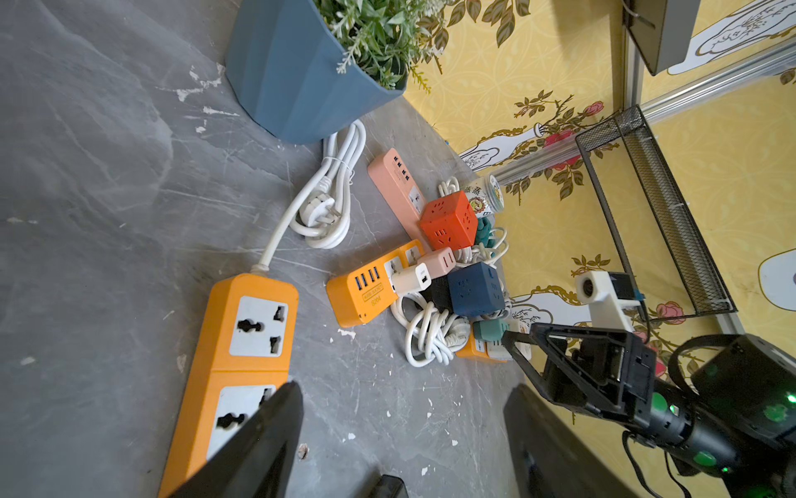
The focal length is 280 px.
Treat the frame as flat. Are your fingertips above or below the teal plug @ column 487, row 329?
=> below
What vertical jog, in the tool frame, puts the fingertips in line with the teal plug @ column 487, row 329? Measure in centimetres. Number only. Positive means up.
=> -22.7
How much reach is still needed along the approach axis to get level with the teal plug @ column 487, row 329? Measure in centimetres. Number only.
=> 27.2
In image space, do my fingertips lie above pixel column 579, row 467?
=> yes
